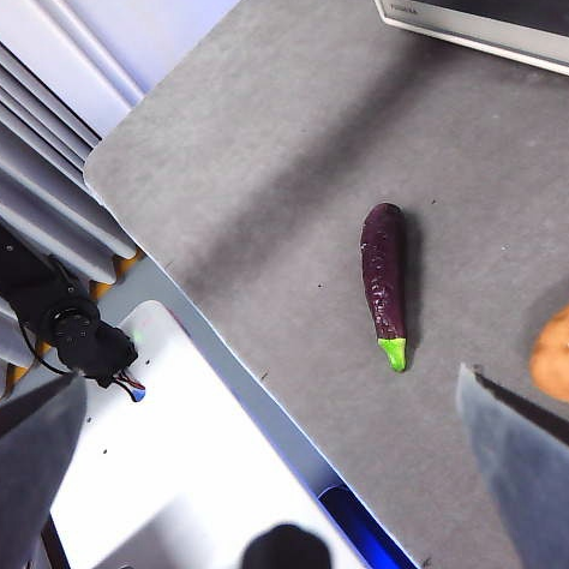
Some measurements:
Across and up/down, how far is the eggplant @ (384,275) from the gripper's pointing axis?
right: 9.7 cm and down: 10.4 cm
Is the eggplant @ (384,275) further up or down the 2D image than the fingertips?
up
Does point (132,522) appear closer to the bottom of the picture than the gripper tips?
yes
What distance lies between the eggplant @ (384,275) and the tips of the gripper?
37.4 cm
